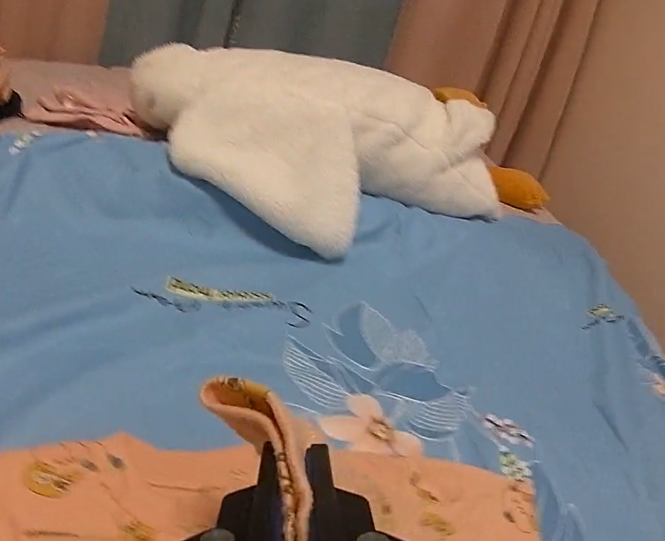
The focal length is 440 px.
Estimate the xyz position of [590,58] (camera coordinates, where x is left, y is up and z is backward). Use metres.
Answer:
(-0.947, 0.826, -1.261)

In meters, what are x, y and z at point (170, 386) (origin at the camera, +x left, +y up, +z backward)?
(0.123, -0.086, -0.304)

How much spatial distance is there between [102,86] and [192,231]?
0.574m

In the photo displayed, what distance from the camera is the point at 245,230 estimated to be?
0.502m

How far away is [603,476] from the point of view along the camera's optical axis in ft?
1.140

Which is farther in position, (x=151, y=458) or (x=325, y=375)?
(x=325, y=375)

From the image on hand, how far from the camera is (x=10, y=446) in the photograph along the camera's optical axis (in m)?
0.210

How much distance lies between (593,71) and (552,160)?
0.399 m

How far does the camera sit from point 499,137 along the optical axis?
1392 mm

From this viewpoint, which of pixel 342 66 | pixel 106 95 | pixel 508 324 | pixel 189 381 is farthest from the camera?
pixel 106 95

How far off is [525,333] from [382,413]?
0.844 feet

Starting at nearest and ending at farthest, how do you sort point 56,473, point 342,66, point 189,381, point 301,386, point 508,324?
point 56,473 → point 189,381 → point 301,386 → point 508,324 → point 342,66

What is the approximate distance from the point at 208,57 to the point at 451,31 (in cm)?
94.1

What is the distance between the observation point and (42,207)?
0.417 metres

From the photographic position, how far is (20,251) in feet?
1.217

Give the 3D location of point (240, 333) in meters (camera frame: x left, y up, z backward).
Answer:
(0.083, -0.056, -0.381)

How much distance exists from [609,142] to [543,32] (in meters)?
0.425

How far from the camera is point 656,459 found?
389 millimetres

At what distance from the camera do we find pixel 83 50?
3.343 ft

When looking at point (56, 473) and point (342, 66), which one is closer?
point (56, 473)

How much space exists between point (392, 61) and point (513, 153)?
1.812ft

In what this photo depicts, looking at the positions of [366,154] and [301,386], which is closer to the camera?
[301,386]

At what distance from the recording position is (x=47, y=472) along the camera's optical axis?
20.5 cm
